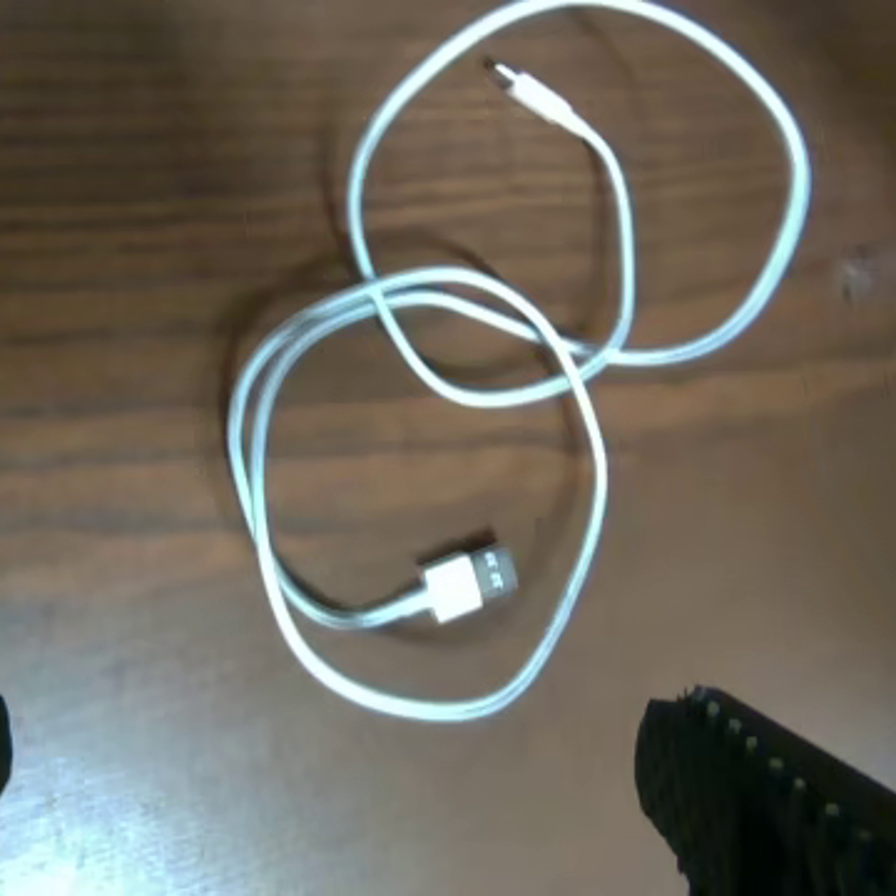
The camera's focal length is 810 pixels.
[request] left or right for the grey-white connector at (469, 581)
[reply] right
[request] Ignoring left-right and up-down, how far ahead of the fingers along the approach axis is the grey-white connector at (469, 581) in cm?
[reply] 11.1 centimetres
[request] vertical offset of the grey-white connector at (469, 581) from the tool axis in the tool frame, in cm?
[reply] down: 5.6 centimetres
